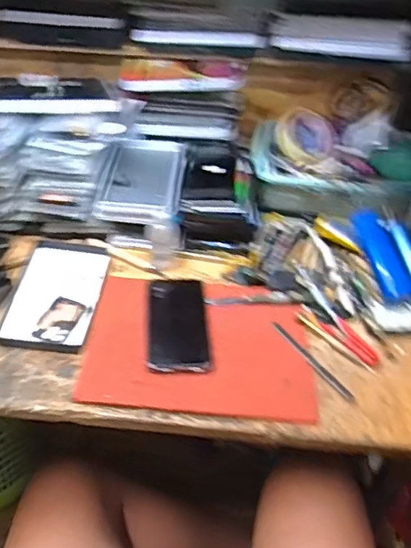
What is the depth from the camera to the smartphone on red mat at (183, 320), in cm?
66.3
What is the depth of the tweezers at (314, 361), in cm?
61.8
